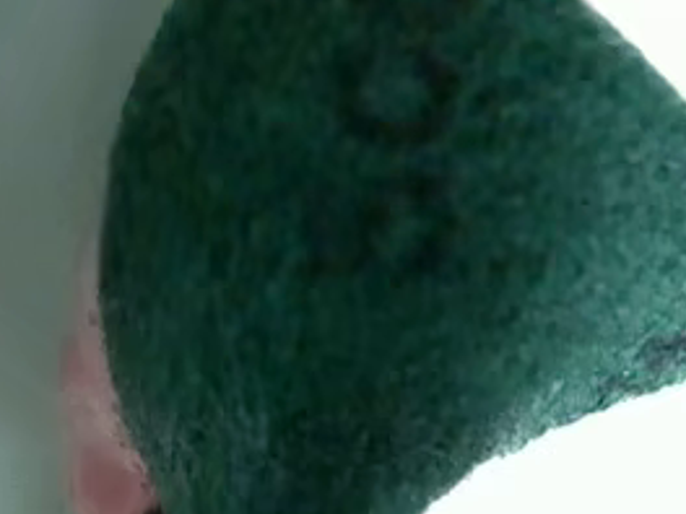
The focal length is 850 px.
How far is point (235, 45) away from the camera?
8.0 cm

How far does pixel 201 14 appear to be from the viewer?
0.082 meters

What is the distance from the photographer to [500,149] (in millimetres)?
79

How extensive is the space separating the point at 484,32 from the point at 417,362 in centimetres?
3.1

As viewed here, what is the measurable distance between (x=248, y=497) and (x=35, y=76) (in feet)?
0.149

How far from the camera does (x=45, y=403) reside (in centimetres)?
9.0

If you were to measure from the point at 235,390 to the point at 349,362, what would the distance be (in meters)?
0.011

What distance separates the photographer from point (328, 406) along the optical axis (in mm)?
76

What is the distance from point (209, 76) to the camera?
0.264ft

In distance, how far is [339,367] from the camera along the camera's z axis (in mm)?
76

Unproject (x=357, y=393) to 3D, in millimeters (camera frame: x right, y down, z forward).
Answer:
(1, 12, 76)

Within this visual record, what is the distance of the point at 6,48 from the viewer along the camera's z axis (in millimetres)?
79

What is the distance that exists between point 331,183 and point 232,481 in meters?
0.029

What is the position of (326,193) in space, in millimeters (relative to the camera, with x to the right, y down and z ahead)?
(-2, -6, 77)

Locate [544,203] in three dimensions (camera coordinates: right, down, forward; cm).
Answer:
(1.8, -0.5, 7.9)

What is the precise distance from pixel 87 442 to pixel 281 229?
0.037m

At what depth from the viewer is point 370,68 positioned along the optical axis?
78 mm
